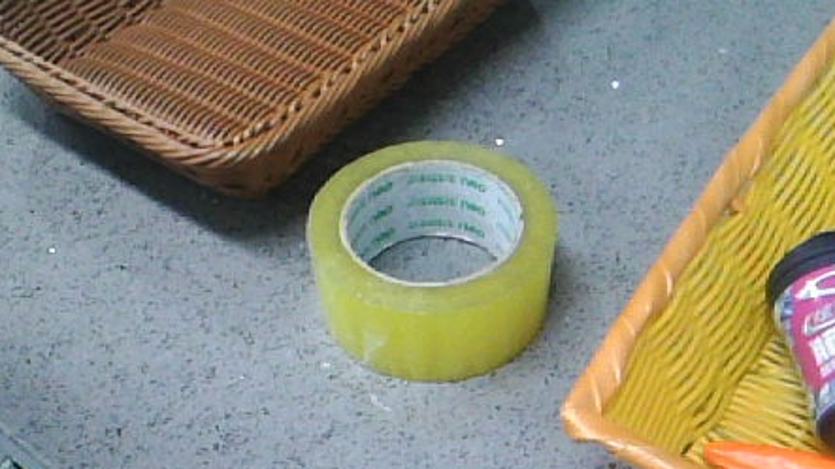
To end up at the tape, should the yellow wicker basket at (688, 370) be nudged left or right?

Left.

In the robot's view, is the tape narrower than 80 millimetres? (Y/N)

N.

